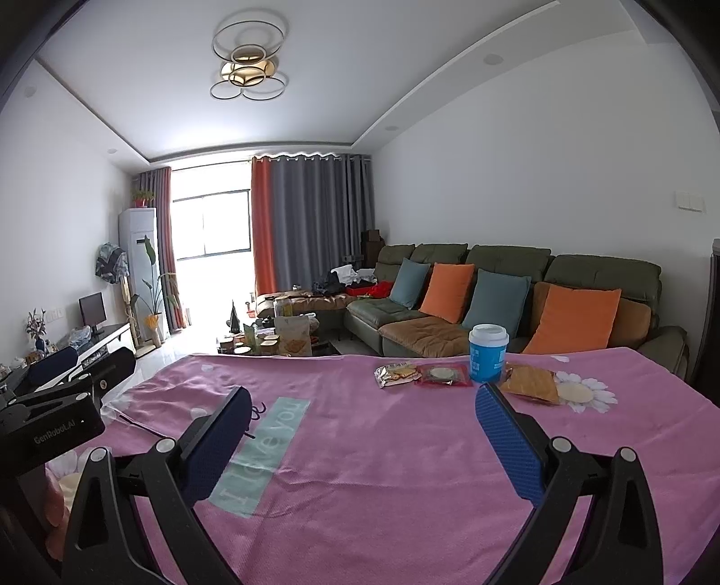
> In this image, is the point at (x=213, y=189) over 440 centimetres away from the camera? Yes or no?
No.
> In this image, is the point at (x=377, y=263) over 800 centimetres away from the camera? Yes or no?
No.
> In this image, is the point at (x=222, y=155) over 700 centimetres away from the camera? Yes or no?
No.
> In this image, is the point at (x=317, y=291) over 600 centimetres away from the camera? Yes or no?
No.
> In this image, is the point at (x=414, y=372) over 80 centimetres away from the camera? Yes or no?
No.
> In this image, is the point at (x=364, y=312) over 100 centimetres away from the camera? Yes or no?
Yes.
